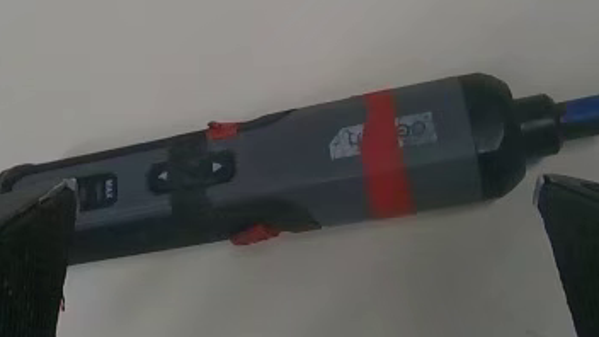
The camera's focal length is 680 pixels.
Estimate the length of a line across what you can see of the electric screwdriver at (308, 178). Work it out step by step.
Physical span ≈ 3.1 cm
Edges: (296, 109), (317, 226)
Span in pixels = √((317 − 296)² + (226 − 109)²) = 119 px
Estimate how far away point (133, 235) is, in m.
0.179
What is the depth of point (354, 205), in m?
0.167
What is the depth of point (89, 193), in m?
0.184
